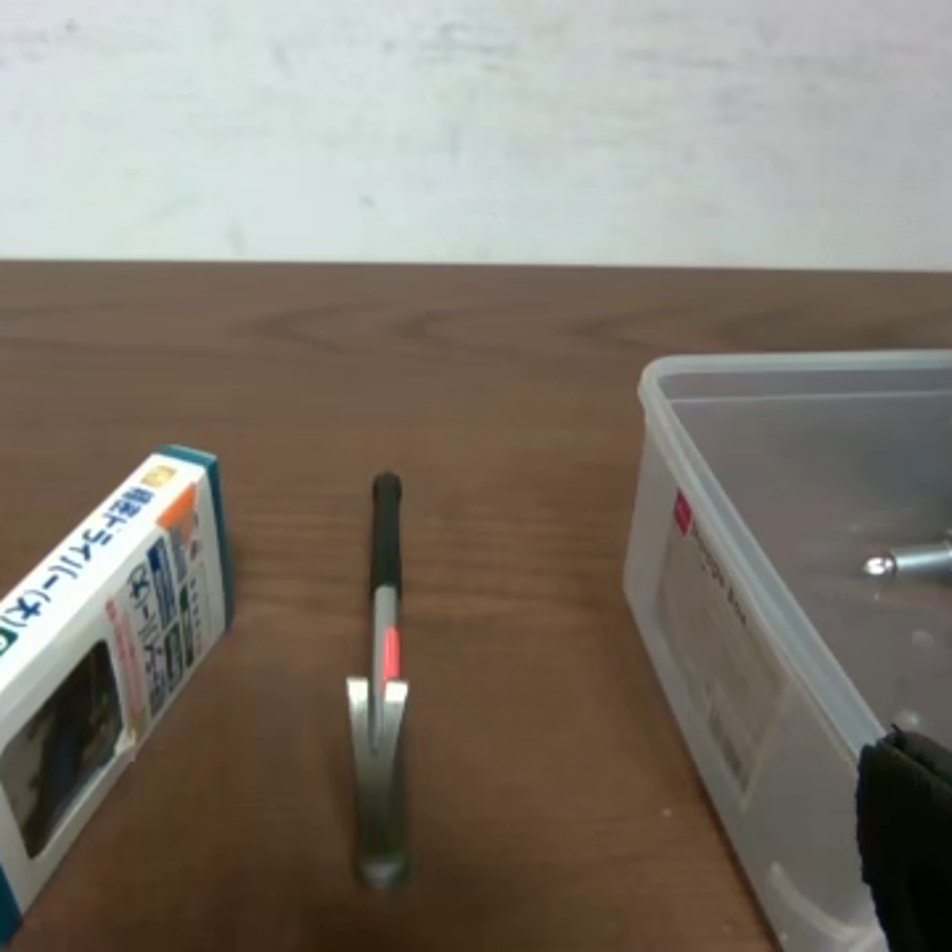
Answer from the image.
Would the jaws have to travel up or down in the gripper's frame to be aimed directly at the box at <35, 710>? Go down.
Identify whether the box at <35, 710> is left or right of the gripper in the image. Should be left.
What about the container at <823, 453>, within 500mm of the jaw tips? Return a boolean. True
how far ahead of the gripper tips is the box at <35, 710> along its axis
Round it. About 4in.
